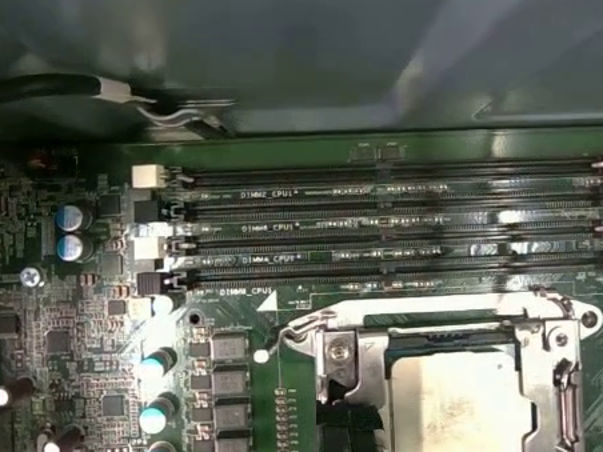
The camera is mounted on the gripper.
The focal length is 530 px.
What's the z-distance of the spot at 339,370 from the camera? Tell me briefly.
Estimated at 16.5 centimetres.

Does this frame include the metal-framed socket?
yes

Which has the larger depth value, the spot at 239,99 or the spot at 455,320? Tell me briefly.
The spot at 455,320 is the more distant one.

